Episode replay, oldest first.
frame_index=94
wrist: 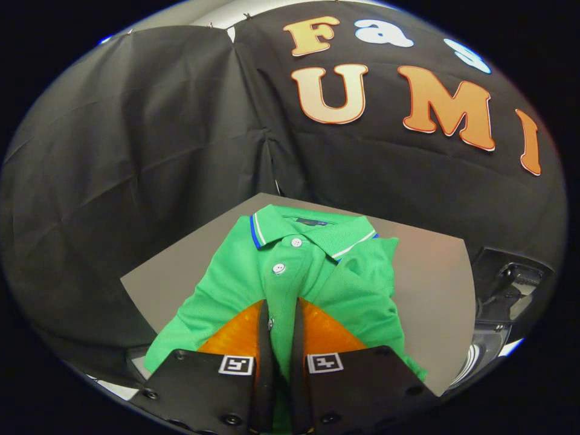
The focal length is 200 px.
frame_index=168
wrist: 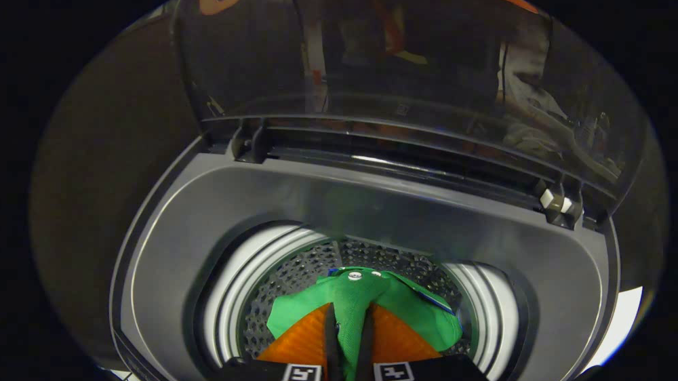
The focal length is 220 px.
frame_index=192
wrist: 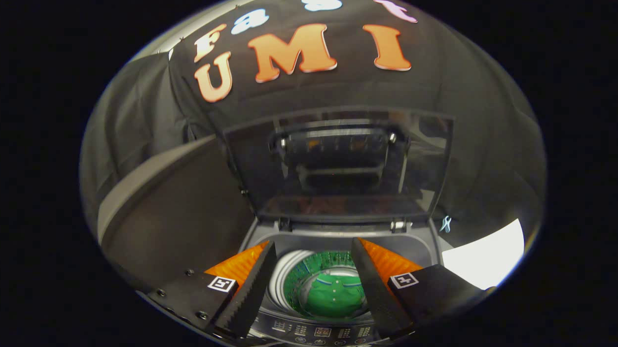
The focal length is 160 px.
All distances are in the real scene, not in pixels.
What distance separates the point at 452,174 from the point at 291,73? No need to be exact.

approx. 1060 millimetres

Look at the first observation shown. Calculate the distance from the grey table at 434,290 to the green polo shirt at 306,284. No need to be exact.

approx. 186 millimetres

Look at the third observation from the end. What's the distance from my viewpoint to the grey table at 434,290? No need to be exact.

approx. 192 millimetres

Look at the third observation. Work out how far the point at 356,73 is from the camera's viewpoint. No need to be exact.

approx. 555 millimetres

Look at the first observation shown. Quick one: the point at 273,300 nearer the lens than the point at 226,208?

yes

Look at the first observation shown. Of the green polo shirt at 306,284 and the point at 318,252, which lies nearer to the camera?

the green polo shirt at 306,284

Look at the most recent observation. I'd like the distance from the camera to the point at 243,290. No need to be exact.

approx. 65 millimetres

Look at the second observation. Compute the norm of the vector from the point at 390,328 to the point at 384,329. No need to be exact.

approx. 3 millimetres

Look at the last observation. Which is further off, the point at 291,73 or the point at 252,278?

the point at 291,73

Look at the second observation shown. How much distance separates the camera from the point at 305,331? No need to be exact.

approx. 91 millimetres

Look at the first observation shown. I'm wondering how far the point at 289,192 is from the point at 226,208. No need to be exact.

approx. 368 millimetres

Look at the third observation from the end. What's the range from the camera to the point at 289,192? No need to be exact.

approx. 1119 millimetres

